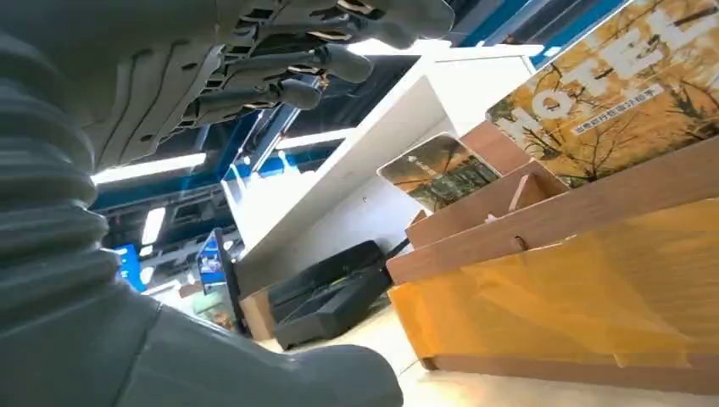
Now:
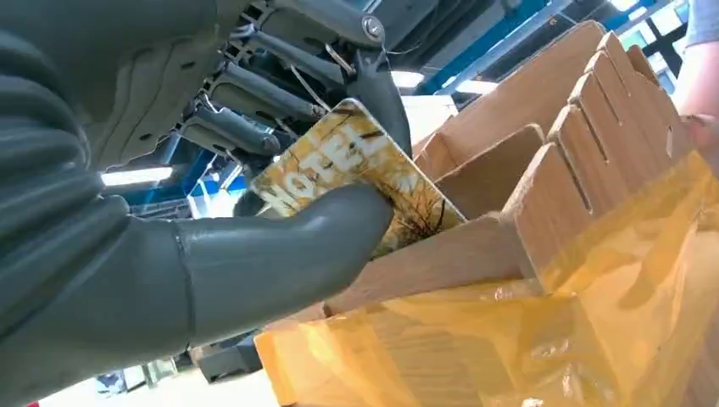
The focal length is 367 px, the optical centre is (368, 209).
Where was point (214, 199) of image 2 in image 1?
[247, 182]
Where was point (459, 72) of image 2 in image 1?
[487, 36]
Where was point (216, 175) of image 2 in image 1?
[247, 159]
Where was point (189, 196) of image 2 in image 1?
[223, 180]
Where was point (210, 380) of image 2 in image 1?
[287, 348]
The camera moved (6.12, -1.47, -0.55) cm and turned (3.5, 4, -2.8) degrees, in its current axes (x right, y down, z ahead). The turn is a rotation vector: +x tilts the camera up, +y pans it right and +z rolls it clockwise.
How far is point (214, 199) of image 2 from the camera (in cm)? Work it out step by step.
Match in image 1: (247, 182)
Lens distortion: small
Corrected for the turn = (247, 182) rotated by (-3.5, -4, 2.8) degrees = (219, 197)
Disparity in x = 219 − 214 = 5 px, too small to triangulate
Depth ≈ 420.1 cm
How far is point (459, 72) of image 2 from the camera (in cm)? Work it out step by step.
Match in image 1: (487, 36)
Lens distortion: small
Corrected for the turn = (487, 36) rotated by (-3.5, -4, 2.8) degrees = (464, 71)
Disparity in x = 464 − 459 = 5 px, too small to triangulate
Depth ≈ 336.0 cm
